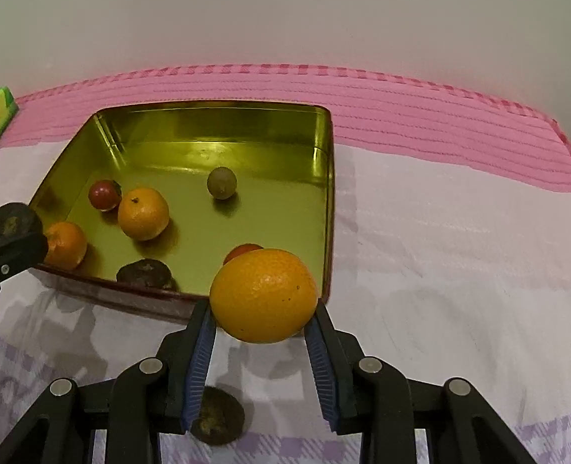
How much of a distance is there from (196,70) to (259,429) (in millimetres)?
419

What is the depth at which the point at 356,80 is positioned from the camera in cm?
34.7

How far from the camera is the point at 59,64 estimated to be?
36.2 centimetres

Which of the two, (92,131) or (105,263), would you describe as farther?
(92,131)

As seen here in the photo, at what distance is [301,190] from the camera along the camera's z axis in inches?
10.03

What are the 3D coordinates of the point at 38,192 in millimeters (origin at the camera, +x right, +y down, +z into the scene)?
(-204, -33, 194)

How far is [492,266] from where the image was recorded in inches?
8.42

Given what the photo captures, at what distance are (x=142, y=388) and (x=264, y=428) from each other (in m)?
0.12

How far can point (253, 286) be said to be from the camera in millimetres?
98

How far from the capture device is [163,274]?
0.19 metres

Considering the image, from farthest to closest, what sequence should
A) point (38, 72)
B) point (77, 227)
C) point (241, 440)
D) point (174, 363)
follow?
point (38, 72) → point (77, 227) → point (241, 440) → point (174, 363)

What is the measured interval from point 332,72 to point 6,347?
46.6 cm

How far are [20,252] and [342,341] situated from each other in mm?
162

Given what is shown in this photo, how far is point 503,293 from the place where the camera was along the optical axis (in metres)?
0.20

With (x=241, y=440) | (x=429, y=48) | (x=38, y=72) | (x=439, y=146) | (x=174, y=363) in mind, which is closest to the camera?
(x=174, y=363)

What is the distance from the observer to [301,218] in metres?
0.24

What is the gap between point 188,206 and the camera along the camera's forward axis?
0.25 m

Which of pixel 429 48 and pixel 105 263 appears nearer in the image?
pixel 105 263

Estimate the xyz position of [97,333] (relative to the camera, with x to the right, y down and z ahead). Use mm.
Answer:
(-134, 74, 183)

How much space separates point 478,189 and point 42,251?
1.172 feet

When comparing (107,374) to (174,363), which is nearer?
(174,363)

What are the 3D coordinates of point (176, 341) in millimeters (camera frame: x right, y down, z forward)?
(-34, 35, 89)
